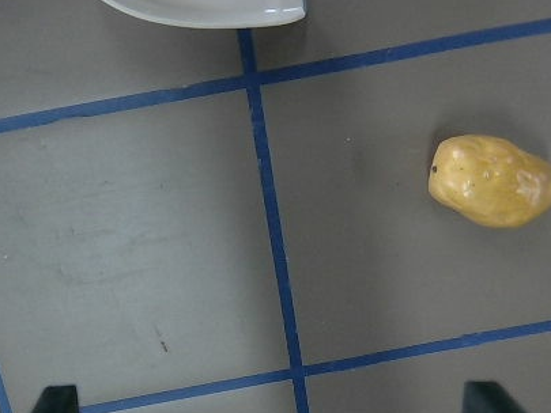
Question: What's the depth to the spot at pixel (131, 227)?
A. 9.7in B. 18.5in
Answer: B. 18.5in

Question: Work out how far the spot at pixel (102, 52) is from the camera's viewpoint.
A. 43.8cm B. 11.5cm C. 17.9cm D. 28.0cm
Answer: A. 43.8cm

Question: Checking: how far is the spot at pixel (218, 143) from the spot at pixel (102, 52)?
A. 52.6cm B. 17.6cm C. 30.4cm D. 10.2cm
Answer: D. 10.2cm

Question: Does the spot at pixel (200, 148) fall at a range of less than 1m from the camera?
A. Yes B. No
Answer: A. Yes

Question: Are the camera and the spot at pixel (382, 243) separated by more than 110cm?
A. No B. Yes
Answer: A. No

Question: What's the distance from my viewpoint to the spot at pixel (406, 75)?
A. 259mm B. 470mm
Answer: B. 470mm

